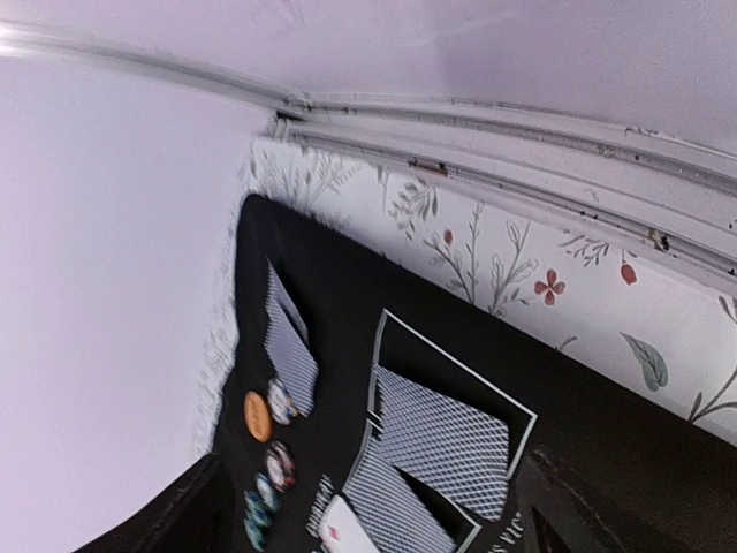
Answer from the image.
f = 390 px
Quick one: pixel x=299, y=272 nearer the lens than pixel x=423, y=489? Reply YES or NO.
NO.

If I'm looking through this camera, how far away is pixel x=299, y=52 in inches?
10.1 inches.

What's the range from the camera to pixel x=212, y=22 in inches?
8.6 inches.

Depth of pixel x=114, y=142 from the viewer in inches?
14.6 inches.

